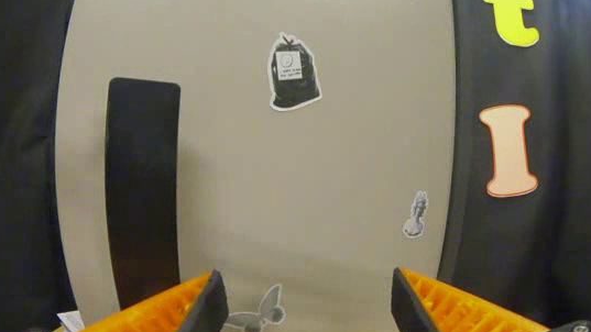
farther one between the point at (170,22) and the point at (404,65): the point at (404,65)
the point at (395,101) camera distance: 26 centimetres
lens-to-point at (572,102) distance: 74 centimetres
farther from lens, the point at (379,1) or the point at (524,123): the point at (524,123)
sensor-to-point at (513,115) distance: 79 centimetres
